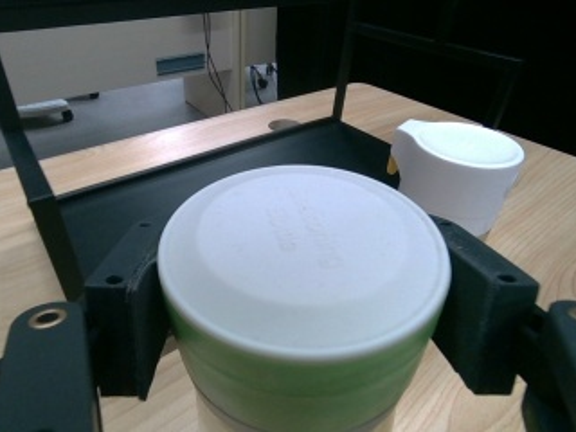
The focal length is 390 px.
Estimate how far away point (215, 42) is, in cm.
171.1
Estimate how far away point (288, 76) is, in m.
1.585
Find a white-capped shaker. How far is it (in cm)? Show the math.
Location: (459, 171)
Opposite edges: (393, 137), (506, 193)
Size in pixels = √((506 − 393)² + (193 − 137)²) = 126 px
True size ≈ 7.4 cm
Depth = focal length × true size / size in pixels = 390 × 7.4 / 126 = 22.9 cm
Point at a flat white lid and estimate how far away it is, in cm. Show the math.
Location: (305, 260)
Opposite edges: (159, 262), (449, 262)
Size in pixels = 449 − 159 = 290 px
True size ≈ 5.0 cm
Depth = focal length × true size / size in pixels = 390 × 5.0 / 290 = 6.7 cm
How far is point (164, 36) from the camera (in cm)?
158.4
